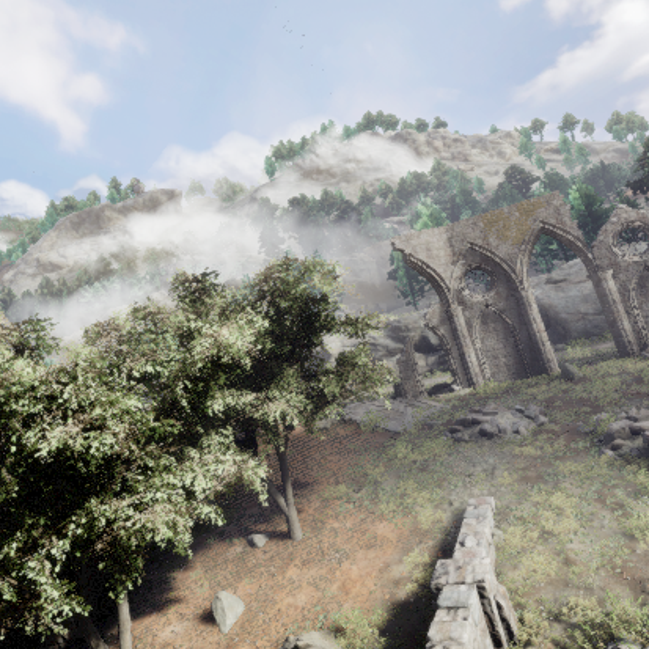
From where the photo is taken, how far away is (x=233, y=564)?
1835 centimetres

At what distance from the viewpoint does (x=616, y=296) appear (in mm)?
29552

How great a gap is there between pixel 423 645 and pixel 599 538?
5930 mm

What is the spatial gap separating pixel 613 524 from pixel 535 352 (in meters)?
15.6

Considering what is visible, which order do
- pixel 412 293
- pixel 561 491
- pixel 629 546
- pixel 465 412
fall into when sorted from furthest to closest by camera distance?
pixel 412 293
pixel 465 412
pixel 561 491
pixel 629 546

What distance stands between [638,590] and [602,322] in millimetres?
31472

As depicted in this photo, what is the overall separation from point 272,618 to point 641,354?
23357 millimetres

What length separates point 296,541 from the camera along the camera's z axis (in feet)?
62.3

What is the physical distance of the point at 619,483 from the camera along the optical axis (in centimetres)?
1801

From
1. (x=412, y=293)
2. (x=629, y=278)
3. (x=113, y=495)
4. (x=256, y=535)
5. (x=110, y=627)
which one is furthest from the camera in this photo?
(x=412, y=293)

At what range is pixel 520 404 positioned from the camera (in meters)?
26.6

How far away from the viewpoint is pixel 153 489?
37.0 feet

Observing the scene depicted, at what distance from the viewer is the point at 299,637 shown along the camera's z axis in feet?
46.5

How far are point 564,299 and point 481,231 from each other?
629 inches

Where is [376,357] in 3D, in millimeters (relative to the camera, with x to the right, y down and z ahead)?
(4371, 2704, 47513)

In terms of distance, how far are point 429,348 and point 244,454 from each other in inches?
1329

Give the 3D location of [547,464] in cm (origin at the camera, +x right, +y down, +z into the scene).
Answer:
(788, 487, 2027)

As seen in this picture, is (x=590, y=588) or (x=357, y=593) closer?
(x=590, y=588)

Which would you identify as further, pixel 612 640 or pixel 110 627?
pixel 110 627

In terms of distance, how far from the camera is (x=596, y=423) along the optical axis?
70.9 feet

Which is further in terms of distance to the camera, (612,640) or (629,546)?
(629,546)

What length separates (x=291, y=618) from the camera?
50.1ft

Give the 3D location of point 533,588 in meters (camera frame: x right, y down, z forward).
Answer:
(5.10, 6.51, 14.47)
